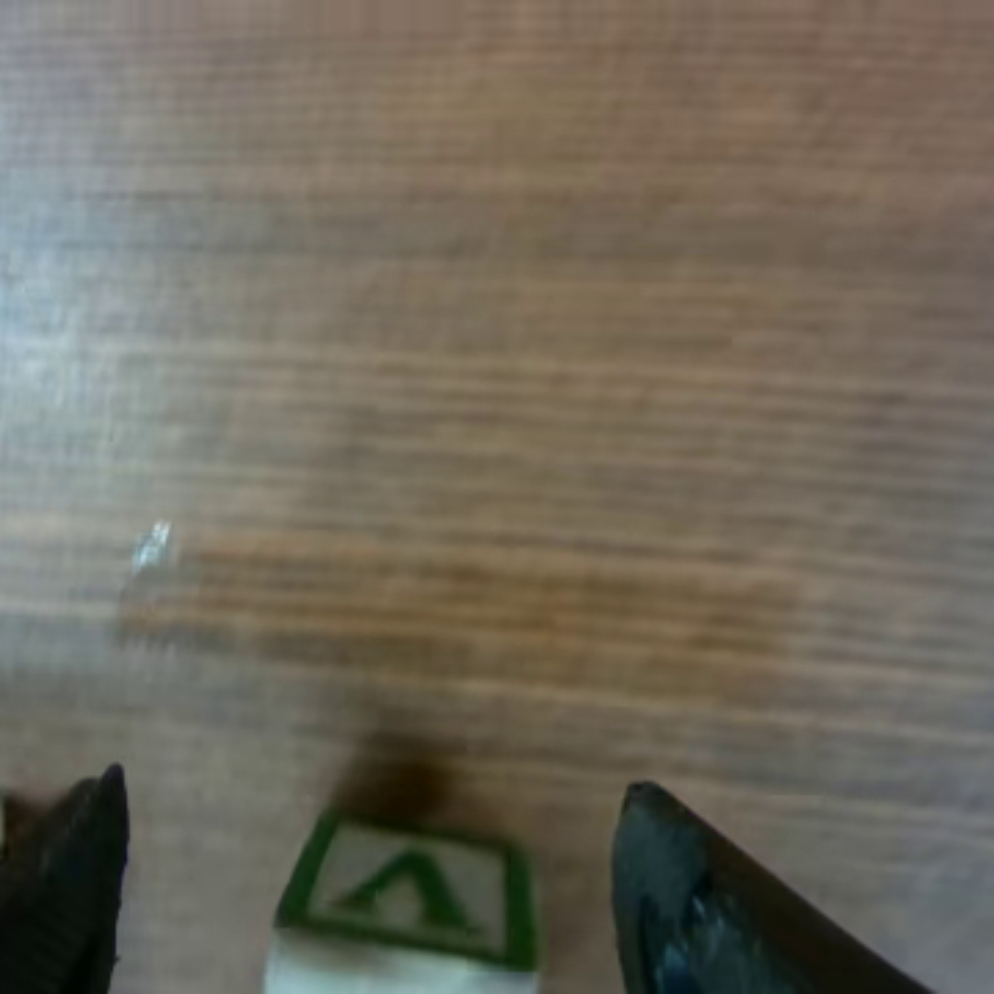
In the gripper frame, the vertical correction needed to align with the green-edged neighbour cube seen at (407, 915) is 15 millimetres down.
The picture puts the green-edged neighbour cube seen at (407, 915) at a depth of 102 millimetres.
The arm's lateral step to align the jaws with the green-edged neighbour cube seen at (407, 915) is 4 millimetres to the right.
